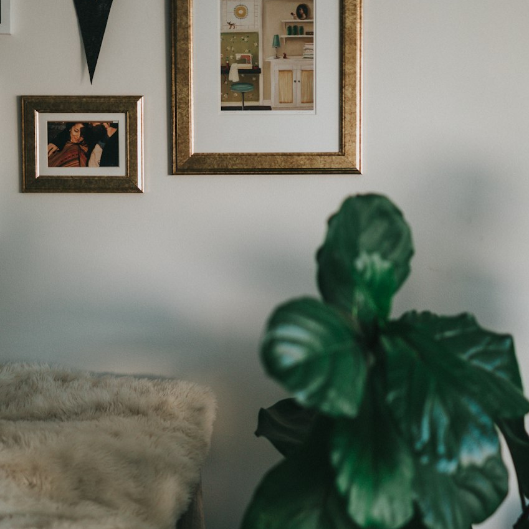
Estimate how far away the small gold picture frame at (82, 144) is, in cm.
155.6
